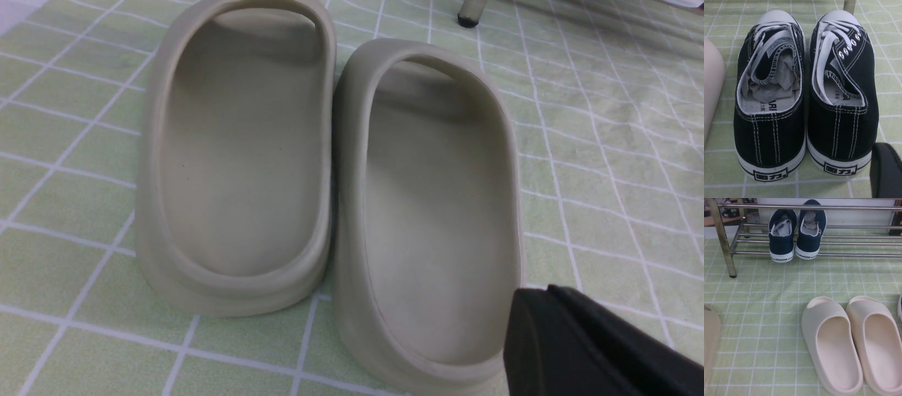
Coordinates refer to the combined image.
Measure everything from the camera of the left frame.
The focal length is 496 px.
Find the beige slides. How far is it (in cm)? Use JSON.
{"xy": [324, 181], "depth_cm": 23.6}
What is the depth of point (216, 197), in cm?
23.9
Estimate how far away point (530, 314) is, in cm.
10.4
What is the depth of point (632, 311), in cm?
27.5
